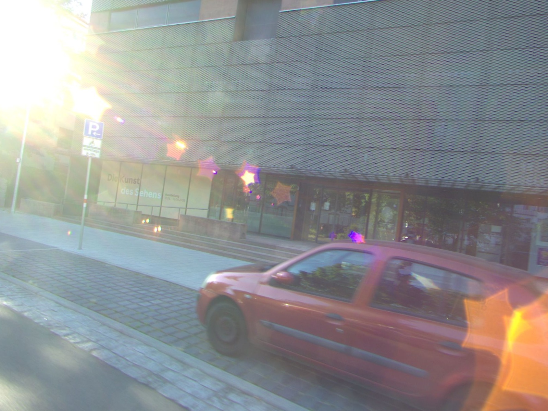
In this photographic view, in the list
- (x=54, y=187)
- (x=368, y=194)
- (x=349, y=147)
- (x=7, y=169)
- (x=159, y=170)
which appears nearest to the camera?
(x=349, y=147)

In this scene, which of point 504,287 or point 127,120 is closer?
point 504,287

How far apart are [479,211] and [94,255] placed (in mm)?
20990

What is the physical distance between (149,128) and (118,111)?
2.49m

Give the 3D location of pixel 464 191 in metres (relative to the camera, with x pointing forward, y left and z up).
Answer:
(11.84, -6.81, 0.48)

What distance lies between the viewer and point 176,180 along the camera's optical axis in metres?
17.2

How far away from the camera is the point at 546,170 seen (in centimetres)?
1020

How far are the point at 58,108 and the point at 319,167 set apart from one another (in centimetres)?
2274

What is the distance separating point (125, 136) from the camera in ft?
58.7

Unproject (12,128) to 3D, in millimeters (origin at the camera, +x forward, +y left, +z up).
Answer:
(21150, 15737, 4484)

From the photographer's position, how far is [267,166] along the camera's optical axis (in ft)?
42.2

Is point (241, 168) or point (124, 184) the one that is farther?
point (124, 184)

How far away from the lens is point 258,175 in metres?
15.9

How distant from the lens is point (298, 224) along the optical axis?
1430 cm

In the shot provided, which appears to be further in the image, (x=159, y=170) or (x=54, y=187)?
(x=54, y=187)

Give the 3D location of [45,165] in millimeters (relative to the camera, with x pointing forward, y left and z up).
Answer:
(25669, 16822, 2850)

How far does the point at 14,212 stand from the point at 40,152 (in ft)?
34.8

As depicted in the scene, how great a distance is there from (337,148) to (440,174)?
3.82 m

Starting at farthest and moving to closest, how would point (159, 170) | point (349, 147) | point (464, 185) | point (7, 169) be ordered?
point (7, 169) → point (159, 170) → point (349, 147) → point (464, 185)

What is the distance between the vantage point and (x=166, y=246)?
11.5 meters

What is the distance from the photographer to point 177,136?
16.4 metres

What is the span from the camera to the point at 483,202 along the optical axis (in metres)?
20.4

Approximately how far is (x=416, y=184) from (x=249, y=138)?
713cm
